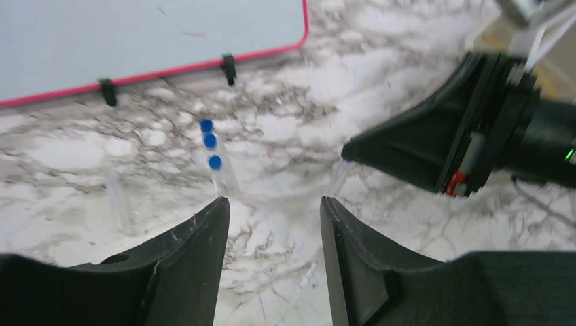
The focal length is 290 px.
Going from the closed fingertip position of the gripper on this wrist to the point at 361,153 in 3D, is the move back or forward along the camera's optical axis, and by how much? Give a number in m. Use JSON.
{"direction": "forward", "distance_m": 0.089}

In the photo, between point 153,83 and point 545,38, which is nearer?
point 545,38

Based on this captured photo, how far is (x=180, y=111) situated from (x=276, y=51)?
15.4 cm

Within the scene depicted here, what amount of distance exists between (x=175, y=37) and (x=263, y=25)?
0.372 feet

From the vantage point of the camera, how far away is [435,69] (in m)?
0.501

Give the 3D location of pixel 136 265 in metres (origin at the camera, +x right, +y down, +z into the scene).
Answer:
(-0.034, 0.022, 0.064)

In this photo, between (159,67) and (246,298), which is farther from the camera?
(159,67)

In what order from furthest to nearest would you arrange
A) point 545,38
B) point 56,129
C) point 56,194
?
1. point 56,129
2. point 56,194
3. point 545,38

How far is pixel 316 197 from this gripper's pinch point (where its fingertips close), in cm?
24.2

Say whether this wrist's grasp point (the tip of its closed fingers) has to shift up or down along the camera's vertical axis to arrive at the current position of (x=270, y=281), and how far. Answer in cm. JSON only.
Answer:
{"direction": "down", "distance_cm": 11.5}

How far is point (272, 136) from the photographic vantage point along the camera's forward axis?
403mm

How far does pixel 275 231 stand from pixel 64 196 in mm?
244

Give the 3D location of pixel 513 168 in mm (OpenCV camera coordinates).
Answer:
(150, 1, 197)

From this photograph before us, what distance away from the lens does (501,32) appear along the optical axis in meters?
0.505

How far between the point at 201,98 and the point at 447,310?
1.325 ft

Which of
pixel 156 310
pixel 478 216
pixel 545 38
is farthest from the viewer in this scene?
pixel 478 216

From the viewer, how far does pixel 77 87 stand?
1.131 ft

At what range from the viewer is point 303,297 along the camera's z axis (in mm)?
343

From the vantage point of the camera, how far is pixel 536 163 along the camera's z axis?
187mm

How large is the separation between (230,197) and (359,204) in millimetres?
170

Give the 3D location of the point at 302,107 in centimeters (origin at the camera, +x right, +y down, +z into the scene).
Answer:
(1.7, -8.5, 42.6)

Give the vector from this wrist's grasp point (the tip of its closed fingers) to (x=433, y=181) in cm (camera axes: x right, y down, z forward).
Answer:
(11.3, -0.8, 6.7)

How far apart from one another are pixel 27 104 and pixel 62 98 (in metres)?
0.037

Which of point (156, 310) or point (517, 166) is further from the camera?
point (517, 166)

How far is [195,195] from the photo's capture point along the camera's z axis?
357mm

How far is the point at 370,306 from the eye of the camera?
0.067 m

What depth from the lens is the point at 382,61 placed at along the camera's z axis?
19.09 inches
